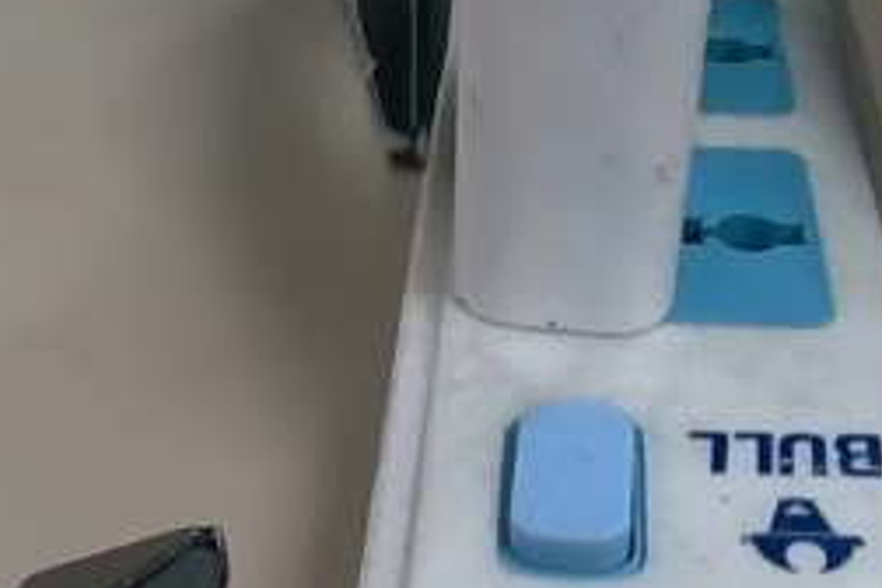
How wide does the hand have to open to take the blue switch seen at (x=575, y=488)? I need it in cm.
1.2
